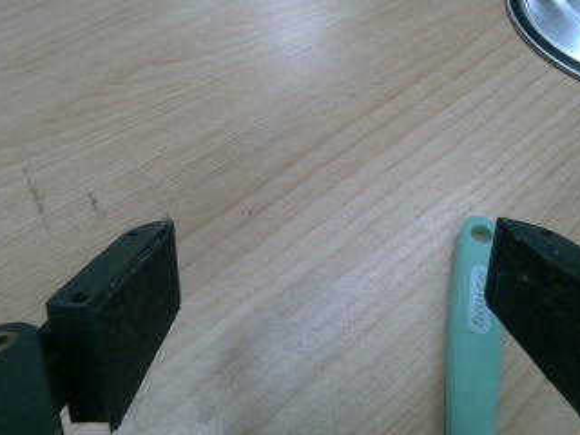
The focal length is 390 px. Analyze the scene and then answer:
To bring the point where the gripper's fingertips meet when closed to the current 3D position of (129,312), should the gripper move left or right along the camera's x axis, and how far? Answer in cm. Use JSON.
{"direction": "left", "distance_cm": 4.0}

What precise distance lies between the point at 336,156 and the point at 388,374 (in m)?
0.094

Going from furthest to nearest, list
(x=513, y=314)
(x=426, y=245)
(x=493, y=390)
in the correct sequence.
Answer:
1. (x=426, y=245)
2. (x=493, y=390)
3. (x=513, y=314)

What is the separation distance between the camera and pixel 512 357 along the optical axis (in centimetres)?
13.4

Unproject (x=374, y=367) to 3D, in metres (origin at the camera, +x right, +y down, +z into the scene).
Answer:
(0.029, 0.052, 0.135)

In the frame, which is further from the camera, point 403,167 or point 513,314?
point 403,167

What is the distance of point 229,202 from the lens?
0.172m

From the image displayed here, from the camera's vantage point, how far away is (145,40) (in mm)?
227

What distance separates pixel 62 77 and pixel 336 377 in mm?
211

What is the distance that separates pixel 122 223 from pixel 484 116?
0.173m

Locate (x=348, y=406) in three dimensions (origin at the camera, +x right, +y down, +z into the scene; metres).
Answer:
(0.019, 0.063, 0.130)

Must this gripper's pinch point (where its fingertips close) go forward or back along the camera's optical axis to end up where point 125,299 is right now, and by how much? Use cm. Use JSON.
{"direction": "back", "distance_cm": 4.2}

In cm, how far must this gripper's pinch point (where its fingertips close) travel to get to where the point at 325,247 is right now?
4.5

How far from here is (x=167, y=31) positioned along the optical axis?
0.754 feet

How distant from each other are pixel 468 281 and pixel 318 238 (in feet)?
0.192

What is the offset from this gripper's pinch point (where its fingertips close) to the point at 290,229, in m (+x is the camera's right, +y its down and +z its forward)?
(-0.009, -0.003, 0.050)

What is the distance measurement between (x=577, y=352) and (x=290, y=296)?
0.094 m

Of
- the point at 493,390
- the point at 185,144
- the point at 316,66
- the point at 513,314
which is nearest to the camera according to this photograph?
the point at 513,314

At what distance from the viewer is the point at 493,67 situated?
0.662 ft

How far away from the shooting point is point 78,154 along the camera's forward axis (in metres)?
0.189

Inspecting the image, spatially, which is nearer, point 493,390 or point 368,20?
point 493,390

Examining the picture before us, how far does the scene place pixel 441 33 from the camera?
0.711 feet

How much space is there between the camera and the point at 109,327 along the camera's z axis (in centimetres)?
6.6

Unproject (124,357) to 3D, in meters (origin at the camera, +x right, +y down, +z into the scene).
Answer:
(-0.030, 0.026, 0.071)

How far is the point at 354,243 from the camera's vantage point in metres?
0.159

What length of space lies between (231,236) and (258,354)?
4.9 centimetres

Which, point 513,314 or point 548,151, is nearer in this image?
point 513,314
